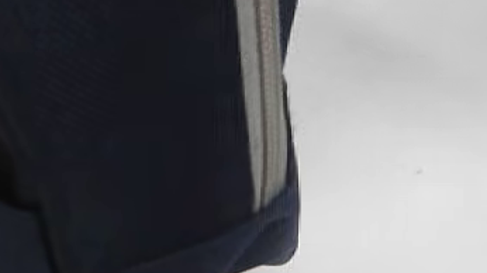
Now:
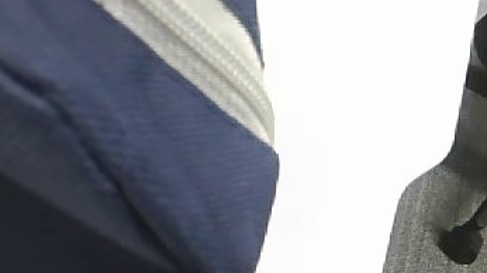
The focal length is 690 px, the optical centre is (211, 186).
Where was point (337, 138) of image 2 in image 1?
out of view
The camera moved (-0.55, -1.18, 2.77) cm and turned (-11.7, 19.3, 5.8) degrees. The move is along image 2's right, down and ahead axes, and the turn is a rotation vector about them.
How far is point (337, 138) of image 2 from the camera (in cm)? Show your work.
Same point in image 1: out of view, so can't triangulate
Depth by eye ~ 27.9 cm
